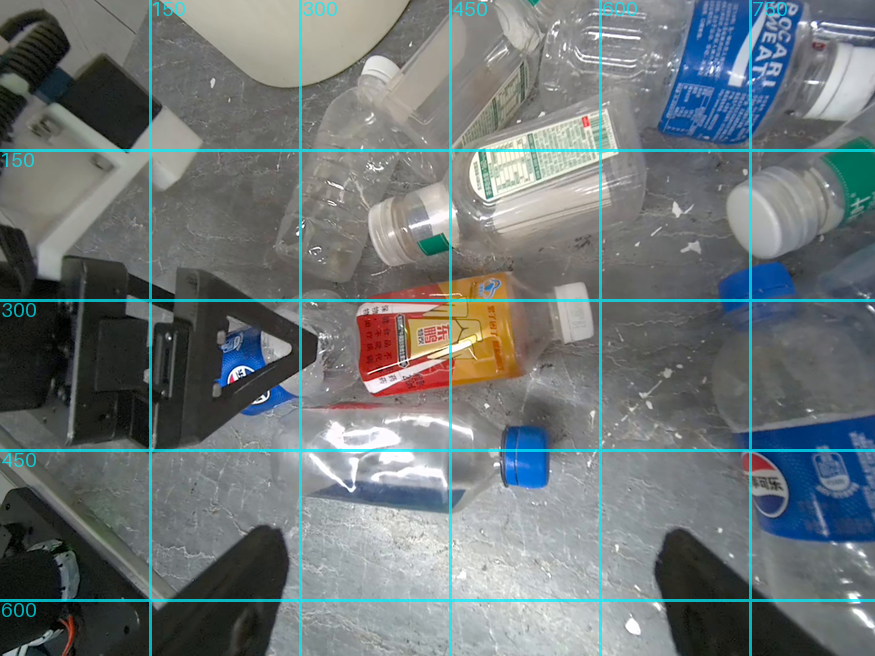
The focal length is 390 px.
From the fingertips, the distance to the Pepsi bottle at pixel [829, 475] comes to 15.4 centimeters.
